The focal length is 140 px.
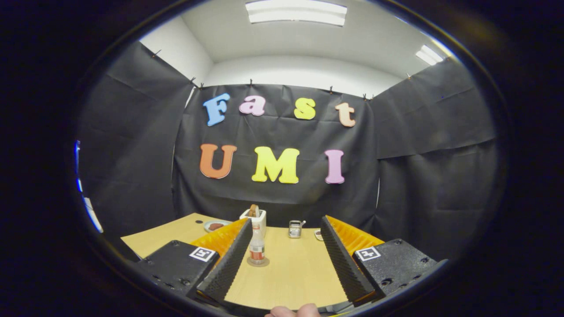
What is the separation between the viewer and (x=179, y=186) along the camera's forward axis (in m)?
1.01

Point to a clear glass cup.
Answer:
[294,228]

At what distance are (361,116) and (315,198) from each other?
0.96 metres

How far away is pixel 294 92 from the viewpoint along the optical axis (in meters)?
1.23

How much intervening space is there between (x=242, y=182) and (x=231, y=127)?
0.55 metres

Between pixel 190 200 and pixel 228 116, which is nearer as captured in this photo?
pixel 190 200

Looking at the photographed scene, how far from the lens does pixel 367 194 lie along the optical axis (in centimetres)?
101.9

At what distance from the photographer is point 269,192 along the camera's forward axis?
3.330ft

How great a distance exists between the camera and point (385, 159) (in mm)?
998

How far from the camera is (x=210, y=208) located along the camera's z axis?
0.98 meters

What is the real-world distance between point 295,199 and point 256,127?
71.5 cm

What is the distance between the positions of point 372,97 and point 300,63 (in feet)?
3.32

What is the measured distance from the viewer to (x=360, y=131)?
3.734ft

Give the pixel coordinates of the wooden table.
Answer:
(294, 273)

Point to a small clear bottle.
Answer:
[257,246]

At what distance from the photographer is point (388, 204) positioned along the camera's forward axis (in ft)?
2.89

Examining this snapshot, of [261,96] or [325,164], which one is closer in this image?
[325,164]

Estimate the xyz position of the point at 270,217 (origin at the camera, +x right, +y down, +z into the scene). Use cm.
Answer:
(-11.1, 44.0, 97.5)

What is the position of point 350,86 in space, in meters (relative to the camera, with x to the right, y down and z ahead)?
(0.737, -1.022, 1.320)

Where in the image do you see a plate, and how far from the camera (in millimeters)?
(206, 226), 692 millimeters

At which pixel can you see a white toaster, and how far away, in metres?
[262,222], 0.664 metres

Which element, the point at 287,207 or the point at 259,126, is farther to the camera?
the point at 259,126

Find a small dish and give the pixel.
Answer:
[318, 234]
